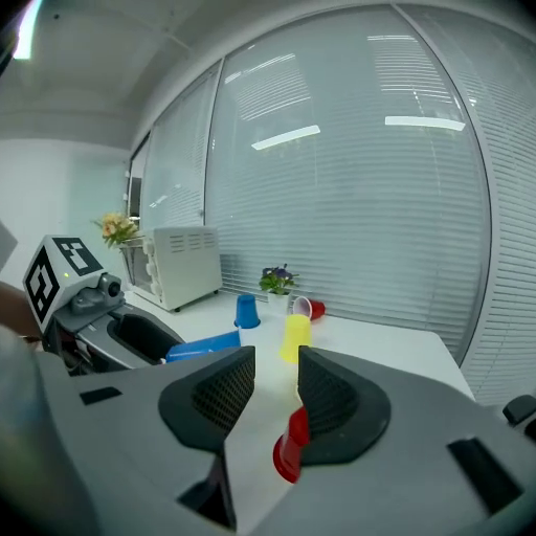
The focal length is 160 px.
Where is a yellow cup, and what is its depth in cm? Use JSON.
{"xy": [298, 327], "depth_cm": 27.4}
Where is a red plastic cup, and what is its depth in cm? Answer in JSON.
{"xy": [303, 306], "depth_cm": 45.3}
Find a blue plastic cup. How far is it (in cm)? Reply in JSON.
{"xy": [203, 347], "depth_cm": 12.8}
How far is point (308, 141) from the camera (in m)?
0.45
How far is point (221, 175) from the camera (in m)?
0.65
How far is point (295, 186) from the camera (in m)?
0.50
